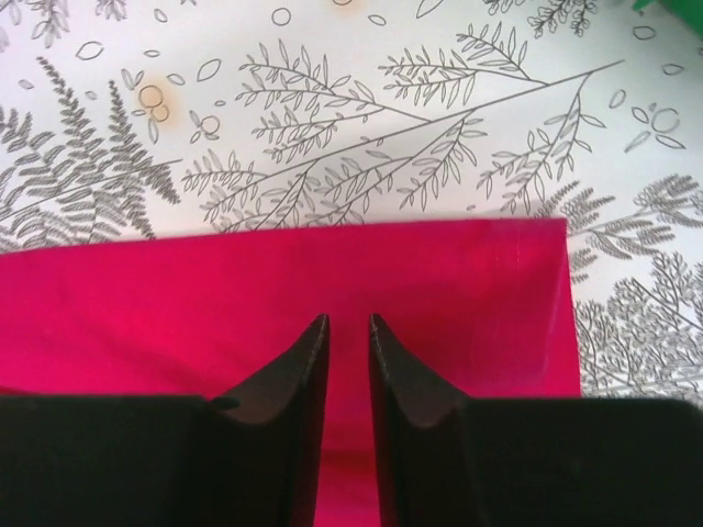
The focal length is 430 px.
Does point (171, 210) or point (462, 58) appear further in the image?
point (171, 210)

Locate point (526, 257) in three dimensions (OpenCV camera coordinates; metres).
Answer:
(0.064, -0.004, 0.157)

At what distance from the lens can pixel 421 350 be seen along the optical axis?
168mm

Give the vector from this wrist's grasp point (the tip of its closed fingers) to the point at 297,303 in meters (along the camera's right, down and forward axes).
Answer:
(-0.020, -0.005, 0.021)

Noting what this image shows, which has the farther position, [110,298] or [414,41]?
[110,298]

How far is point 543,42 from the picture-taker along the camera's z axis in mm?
140

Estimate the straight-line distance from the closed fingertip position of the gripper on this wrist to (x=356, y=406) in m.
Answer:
0.044

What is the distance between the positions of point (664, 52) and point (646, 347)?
4.10 inches

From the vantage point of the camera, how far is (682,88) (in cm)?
14.0

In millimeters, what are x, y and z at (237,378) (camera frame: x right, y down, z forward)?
(-47, 45, 178)

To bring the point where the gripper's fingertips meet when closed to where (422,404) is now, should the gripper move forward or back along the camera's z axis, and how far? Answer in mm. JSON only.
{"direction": "back", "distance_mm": 75}

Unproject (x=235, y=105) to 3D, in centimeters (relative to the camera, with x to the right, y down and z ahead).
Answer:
(-4.2, -5.9, 15.5)

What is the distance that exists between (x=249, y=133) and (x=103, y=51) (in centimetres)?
6.1

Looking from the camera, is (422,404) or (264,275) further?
(264,275)

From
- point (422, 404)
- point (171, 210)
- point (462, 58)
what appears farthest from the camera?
point (171, 210)

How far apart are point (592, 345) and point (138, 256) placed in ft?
0.599

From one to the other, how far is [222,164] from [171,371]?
88mm

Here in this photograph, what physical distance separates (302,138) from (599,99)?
0.335 ft

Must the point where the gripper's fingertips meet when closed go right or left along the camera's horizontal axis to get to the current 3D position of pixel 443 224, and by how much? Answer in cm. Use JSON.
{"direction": "right", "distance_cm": 3.5}

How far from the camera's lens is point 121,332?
178 mm

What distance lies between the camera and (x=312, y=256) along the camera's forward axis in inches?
6.51

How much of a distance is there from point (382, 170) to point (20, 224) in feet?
0.493

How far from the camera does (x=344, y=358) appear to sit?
171 millimetres

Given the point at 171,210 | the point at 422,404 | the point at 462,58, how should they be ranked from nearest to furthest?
the point at 422,404
the point at 462,58
the point at 171,210

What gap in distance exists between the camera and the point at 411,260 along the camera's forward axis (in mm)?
161

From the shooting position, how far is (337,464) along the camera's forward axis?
0.587 feet

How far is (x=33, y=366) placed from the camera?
183 millimetres
